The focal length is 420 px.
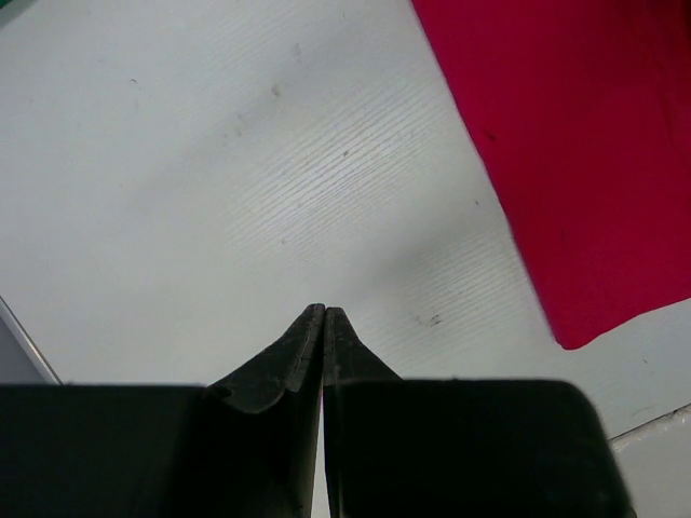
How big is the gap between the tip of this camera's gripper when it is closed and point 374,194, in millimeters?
154

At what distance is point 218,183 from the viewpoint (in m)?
0.298

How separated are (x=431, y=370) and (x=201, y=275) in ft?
0.596

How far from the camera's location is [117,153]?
0.304m

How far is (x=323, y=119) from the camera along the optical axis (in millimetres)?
281

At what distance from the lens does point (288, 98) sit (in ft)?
0.926

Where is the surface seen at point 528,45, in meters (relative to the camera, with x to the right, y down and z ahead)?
(0.114, -0.134, 0.254)

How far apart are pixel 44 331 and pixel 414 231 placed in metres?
0.304

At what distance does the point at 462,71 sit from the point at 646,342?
21.7 cm

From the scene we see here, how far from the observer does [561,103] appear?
0.257 metres

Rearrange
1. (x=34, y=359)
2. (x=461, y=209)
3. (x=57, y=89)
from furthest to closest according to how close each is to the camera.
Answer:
(x=34, y=359)
(x=57, y=89)
(x=461, y=209)

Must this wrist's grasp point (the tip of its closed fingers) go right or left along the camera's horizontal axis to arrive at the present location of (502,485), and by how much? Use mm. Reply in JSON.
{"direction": "right", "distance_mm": 17}

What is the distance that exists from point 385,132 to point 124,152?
0.616 ft

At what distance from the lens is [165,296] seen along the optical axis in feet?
1.045

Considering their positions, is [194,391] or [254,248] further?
[254,248]

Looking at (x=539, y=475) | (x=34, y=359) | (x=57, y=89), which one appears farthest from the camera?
(x=34, y=359)

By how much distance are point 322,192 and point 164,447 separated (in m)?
0.266

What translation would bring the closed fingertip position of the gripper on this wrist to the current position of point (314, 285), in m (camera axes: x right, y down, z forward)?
(-0.013, -0.003, 0.153)

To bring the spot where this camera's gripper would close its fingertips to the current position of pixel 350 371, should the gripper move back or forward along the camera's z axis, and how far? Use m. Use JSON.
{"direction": "back", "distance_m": 0.061}

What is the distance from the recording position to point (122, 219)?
31.2cm

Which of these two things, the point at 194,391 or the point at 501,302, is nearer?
the point at 194,391

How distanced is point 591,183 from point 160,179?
291 millimetres

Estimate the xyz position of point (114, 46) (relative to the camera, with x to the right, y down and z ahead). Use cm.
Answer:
(-15.7, -15.3, 29.0)

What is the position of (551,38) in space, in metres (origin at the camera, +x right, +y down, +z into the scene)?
(0.127, -0.137, 0.251)

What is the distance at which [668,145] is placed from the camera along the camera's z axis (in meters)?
0.253

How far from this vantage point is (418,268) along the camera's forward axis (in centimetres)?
29.1
